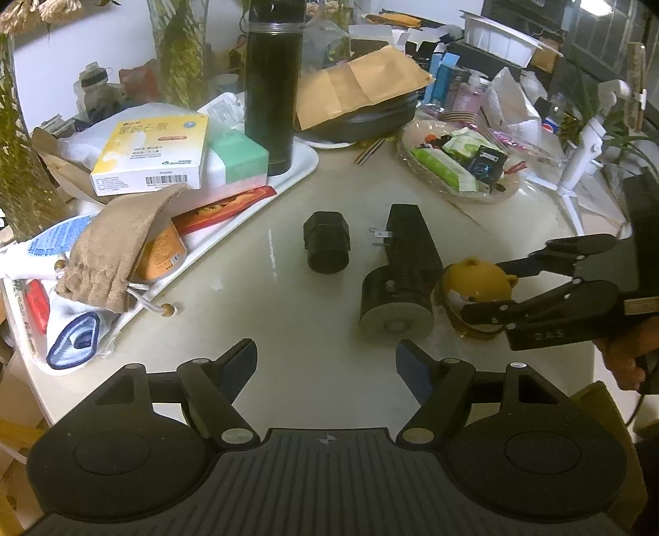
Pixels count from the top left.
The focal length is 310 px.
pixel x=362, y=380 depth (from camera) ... 233 mm
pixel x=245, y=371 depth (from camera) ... 124 mm
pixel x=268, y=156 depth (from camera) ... 327 mm
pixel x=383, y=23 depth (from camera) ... 620 mm
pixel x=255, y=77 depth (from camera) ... 285 mm
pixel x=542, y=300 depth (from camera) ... 174 mm
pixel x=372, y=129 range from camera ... 423 mm
